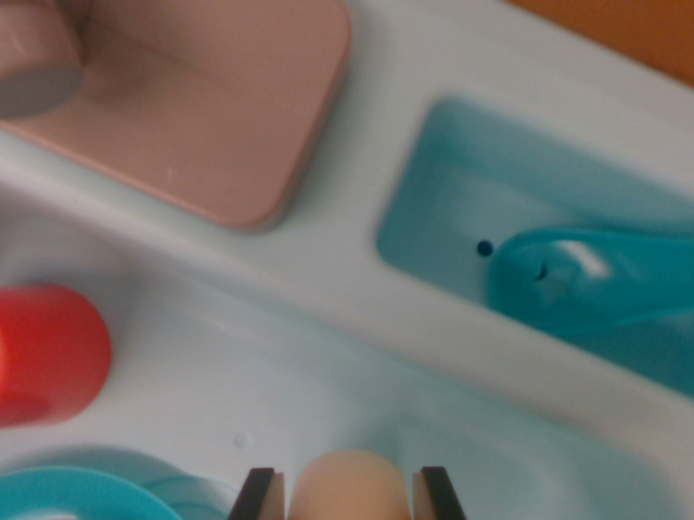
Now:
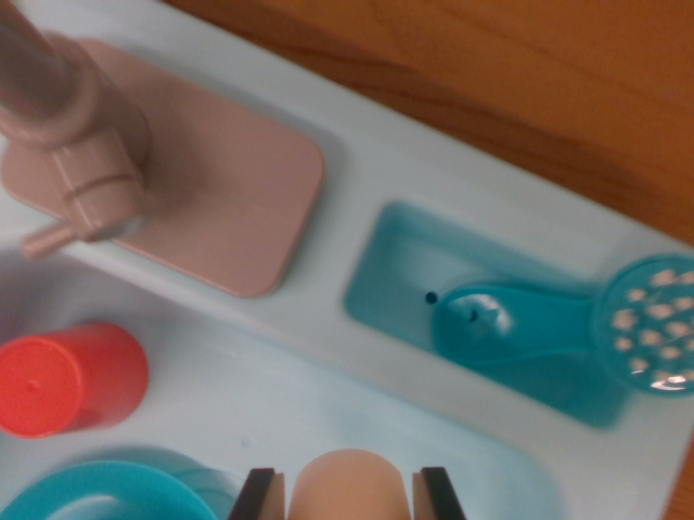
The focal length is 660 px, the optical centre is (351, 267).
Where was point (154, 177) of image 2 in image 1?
[97, 43]
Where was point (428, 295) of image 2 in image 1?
[481, 244]
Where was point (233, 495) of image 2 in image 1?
[222, 508]
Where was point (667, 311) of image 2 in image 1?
out of view
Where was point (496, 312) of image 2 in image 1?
[576, 266]
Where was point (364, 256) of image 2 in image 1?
[405, 176]
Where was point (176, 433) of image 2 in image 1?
[148, 430]
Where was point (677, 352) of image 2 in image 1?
out of view
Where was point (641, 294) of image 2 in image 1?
out of view
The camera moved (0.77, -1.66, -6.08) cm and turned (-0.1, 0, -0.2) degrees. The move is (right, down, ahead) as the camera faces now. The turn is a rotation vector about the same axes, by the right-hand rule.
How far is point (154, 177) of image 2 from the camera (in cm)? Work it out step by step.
In image 1: (97, 43)
Lens distortion: small
Without the rotation = (97, 43) rotated by (0.1, 0, 0.2) degrees = (98, 41)
Disparity in y = 41 - 177 = -136 px
Pixels from centre = 41 - 267 = -226 px
Depth = (focal length × move down - pixels from centre × move ahead) / disparity = (660 × (-1.66) - (-226) × (-6.08)) / (-136) = (-1095.6 - 1374.08) / (-136) = -2469.68 / (-136) = 18.2 cm
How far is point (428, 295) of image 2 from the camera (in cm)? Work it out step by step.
In image 1: (481, 244)
Lens distortion: small
Without the rotation = (481, 244) rotated by (0.1, 0, 0.2) degrees = (481, 243)
Disparity in x = 481 - 428 = 53 px
Pixels from centre = 481 - 351 = 130 px
Depth = (focal length × move right - pixels from centre × move ahead) / disparity = (660 × 0.77 - 130 × (-6.08)) / 53 = (508.2 - (-790.4)) / 53 = 1298.6 / 53 = 24.5 cm
